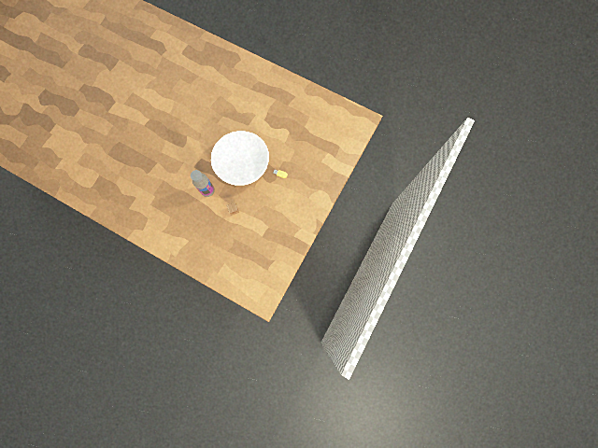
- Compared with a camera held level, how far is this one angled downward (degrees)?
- 76°
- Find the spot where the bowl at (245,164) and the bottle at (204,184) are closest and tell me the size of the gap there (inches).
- 1.0 inches
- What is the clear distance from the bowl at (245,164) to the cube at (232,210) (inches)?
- 1.9 inches
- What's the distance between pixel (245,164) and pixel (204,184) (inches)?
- 6.3 inches
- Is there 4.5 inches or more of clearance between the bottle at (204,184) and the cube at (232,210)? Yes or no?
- no
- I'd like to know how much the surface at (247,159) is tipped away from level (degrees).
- 2°
